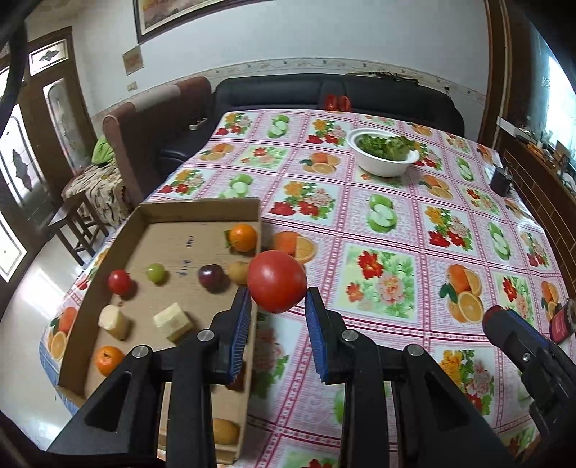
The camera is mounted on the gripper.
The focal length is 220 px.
Q: Identify whichever of the cardboard box at (x=183, y=236) and the round red tomato at (x=277, y=278) lies farther from the camera.
[A] the round red tomato
[B] the cardboard box
A: [B] the cardboard box
Q: Tell me the width of the round red tomato at (x=277, y=278) in the real world.
[A] 4.6cm
[B] 3.1cm
A: [B] 3.1cm
